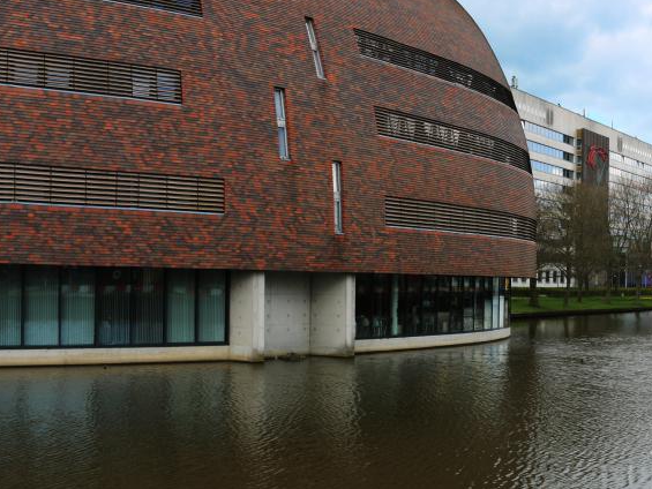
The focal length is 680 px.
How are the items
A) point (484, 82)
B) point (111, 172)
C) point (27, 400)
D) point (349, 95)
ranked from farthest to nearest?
1. point (484, 82)
2. point (349, 95)
3. point (111, 172)
4. point (27, 400)

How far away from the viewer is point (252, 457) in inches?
439

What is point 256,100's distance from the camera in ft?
80.8

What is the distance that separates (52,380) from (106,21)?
11671 mm

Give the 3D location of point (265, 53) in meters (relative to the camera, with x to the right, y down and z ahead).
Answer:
(-2.10, -6.91, 25.37)

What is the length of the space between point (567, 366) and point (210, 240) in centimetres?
1303

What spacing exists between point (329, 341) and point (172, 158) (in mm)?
8722

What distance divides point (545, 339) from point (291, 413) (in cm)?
2217

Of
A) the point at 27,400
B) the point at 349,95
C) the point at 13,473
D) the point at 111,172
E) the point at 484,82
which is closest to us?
the point at 13,473

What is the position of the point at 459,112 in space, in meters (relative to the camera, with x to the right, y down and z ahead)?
(6.15, -6.02, 30.81)

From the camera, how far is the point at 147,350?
23.3m

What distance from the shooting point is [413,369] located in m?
21.9

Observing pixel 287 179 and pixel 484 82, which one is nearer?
pixel 287 179

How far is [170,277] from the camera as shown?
24.1 meters

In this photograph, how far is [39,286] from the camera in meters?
22.7

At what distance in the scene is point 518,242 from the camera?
33431 millimetres

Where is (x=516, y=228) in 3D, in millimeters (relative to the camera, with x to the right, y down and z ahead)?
(9604, -785, 33441)

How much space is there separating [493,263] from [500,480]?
72.3 ft

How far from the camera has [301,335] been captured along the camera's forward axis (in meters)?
26.2

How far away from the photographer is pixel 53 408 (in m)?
15.2

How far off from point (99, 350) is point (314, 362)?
708cm

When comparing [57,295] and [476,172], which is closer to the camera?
[57,295]

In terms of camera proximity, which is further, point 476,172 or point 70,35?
point 476,172
